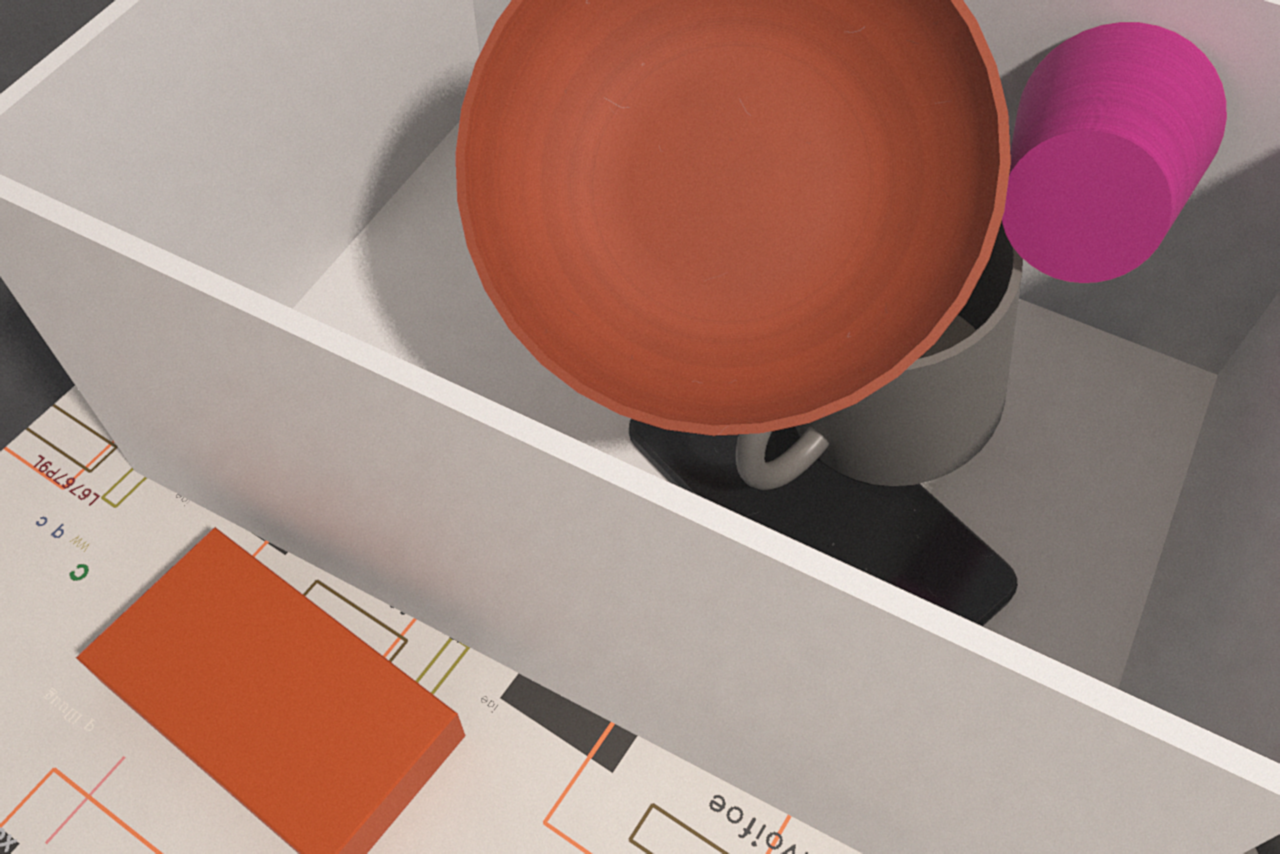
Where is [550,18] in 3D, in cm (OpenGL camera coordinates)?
(-2.9, 13.1, -37.4)

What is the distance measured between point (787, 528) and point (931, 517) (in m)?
0.056

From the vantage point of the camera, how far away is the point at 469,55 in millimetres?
558

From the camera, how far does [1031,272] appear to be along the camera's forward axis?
502 millimetres

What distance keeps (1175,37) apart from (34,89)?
36.1cm

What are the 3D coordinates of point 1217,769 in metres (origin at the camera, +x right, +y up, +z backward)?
(0.118, -0.070, -0.237)

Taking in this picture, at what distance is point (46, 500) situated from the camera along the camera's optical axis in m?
0.460

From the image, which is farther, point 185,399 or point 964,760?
point 185,399

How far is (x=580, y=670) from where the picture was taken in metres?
0.386

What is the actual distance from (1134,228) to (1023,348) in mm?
158

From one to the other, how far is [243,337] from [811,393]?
16.7cm

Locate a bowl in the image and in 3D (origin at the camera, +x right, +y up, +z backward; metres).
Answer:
(731, 196), at (0.031, 0.077, -0.388)

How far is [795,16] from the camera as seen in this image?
38.1 cm

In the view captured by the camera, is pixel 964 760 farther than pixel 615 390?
No

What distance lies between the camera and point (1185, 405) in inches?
19.16

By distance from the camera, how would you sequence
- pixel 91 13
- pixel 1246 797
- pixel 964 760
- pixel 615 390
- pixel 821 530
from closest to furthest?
pixel 1246 797 < pixel 964 760 < pixel 615 390 < pixel 821 530 < pixel 91 13

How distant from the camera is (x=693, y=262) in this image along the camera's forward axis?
0.390 metres

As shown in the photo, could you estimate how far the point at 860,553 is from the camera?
43.8 centimetres
